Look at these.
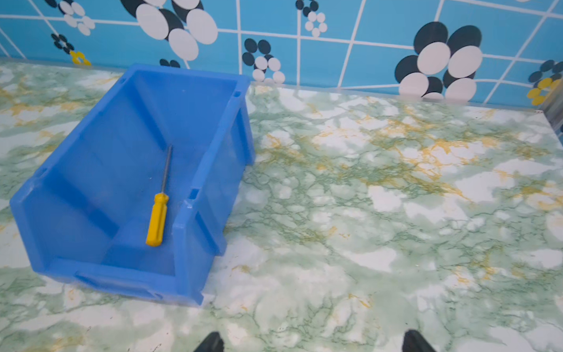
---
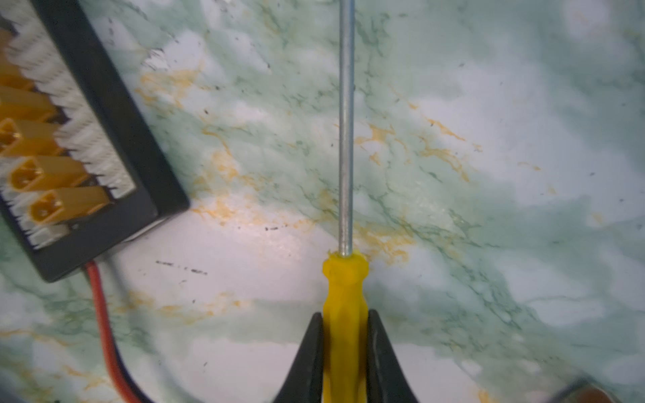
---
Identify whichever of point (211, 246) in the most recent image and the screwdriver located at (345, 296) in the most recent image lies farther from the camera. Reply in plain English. Point (211, 246) in the most recent image is farther.
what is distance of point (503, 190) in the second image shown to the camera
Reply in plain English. 10.3 cm or so.
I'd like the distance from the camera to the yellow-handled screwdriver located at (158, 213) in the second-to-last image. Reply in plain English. That's 33.7 cm.
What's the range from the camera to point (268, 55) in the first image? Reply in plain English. 52.4 cm, roughly.
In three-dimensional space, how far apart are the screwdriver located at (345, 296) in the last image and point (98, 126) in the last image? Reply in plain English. roughly 11.7 cm
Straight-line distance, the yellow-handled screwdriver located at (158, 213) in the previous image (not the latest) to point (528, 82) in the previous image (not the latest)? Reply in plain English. Close to 65.4 cm.
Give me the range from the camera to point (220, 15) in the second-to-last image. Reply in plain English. Roughly 49.4 cm.
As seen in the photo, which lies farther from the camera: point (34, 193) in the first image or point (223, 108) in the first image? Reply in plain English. Point (223, 108) in the first image is the farther one.
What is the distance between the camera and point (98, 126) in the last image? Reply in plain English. Around 9.2 cm.
